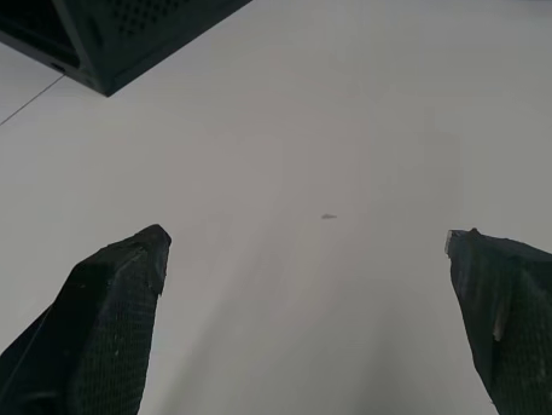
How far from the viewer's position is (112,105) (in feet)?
0.988

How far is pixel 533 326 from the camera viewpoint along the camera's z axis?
0.233ft

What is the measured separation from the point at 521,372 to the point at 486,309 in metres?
0.013

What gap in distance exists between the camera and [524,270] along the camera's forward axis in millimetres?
75

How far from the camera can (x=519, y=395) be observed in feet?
0.246

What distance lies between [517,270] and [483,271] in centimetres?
1.0

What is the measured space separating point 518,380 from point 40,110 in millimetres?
314

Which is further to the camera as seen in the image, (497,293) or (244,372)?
(244,372)

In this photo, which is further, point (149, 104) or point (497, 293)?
point (149, 104)

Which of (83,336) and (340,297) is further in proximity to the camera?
(340,297)

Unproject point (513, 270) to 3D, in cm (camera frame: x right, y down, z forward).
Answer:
(3.8, 1.0, 7.7)

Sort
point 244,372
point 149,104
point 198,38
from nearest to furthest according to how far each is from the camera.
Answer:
point 244,372 < point 149,104 < point 198,38

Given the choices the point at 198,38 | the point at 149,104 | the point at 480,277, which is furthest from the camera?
the point at 198,38

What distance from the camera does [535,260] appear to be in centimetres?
7.7

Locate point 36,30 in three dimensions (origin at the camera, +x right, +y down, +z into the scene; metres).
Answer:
(-0.170, -0.126, 0.333)

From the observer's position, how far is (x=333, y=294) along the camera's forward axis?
186 mm

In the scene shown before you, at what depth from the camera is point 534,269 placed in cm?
7.5

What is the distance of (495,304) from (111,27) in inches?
10.79

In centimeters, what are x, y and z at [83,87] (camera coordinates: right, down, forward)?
(-12.9, -8.1, 31.7)

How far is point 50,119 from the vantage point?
0.300 m

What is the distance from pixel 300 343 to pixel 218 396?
0.034 meters

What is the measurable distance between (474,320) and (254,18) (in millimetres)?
314

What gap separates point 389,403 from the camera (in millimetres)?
139
